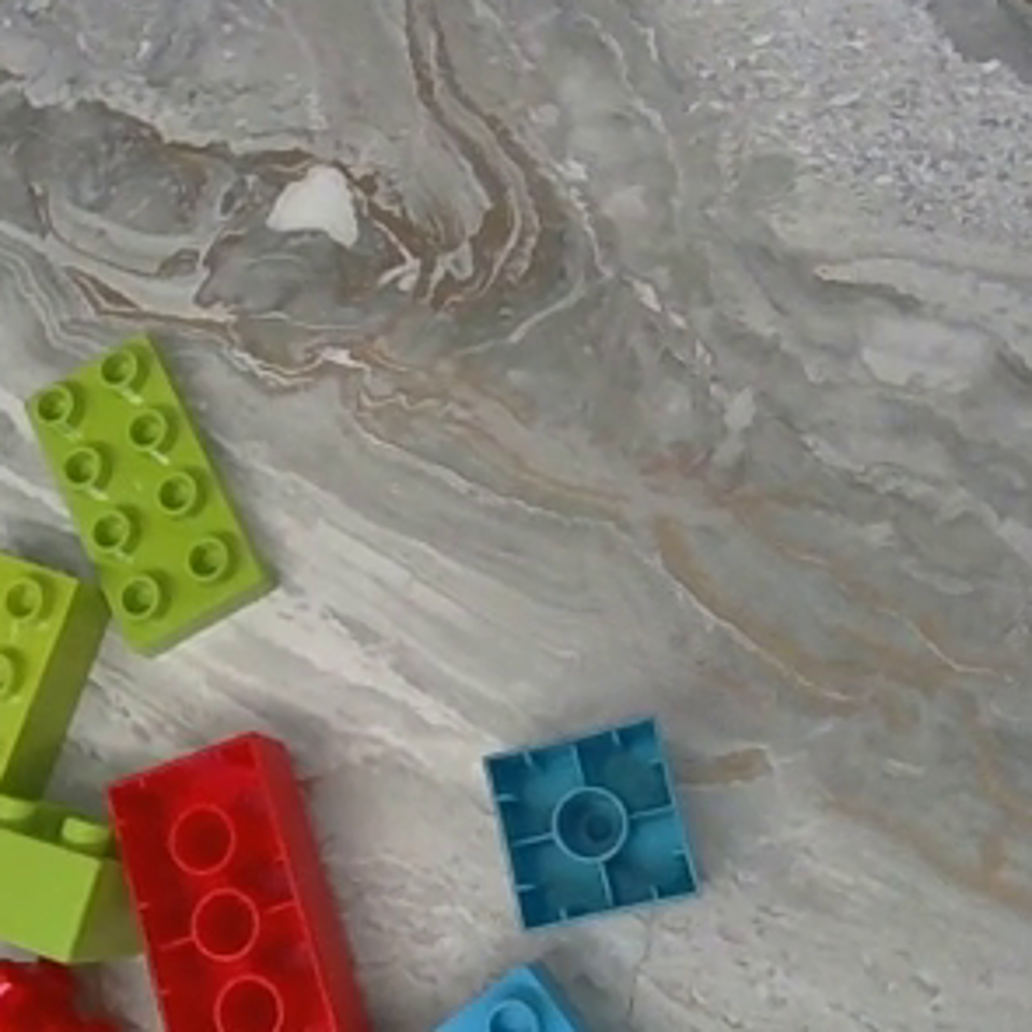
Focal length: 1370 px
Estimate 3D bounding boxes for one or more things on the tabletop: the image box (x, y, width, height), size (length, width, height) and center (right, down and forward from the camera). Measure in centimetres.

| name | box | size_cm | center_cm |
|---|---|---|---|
| light blue toy brick | [486, 721, 214, 206] | [3.2, 3.1, 2.2] | [1.4, 5.7, 24.9] |

